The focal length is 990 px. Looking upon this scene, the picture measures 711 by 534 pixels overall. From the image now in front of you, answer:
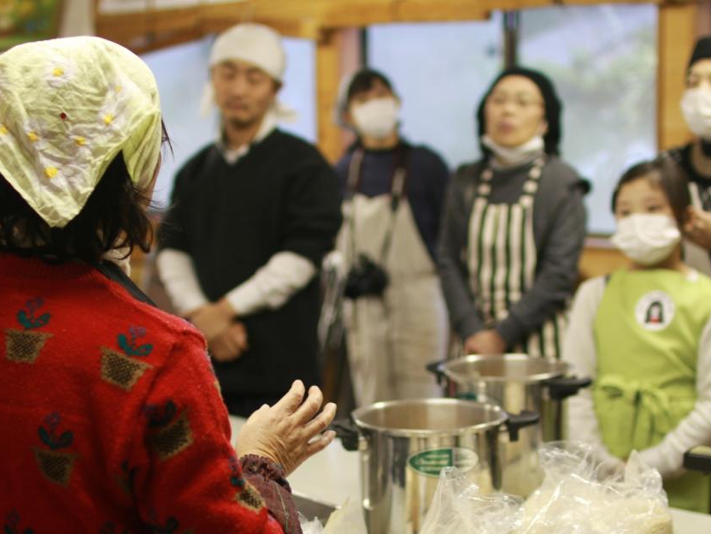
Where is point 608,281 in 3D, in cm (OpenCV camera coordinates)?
(64, 4, 253)

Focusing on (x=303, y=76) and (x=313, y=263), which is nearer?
(x=313, y=263)

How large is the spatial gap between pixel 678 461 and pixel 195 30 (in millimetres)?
3759

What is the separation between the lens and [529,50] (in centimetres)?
440

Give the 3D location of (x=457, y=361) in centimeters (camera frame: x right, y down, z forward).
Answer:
(22, 20, 212)

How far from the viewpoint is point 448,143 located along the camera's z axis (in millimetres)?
4836

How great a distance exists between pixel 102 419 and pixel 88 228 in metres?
0.20

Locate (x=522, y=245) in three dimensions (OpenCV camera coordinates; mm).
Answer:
(503, -66, 2991)

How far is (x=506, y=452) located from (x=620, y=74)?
2.77 metres

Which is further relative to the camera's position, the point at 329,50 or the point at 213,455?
the point at 329,50

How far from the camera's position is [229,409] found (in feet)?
9.65

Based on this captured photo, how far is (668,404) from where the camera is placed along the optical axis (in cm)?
227

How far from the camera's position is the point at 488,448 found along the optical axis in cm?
156

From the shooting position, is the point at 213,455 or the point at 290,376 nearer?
the point at 213,455

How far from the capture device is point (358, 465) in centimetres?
206

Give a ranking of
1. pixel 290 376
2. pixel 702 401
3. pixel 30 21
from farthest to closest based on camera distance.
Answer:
pixel 30 21
pixel 290 376
pixel 702 401

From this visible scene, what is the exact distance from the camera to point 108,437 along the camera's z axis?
974 millimetres

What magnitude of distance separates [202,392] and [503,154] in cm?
220

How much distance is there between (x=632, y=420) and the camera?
90.0 inches

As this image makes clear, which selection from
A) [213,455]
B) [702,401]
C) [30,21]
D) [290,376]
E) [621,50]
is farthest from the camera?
[30,21]

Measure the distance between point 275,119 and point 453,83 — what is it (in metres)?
1.82

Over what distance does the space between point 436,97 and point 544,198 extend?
1979mm

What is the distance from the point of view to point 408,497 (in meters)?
1.52
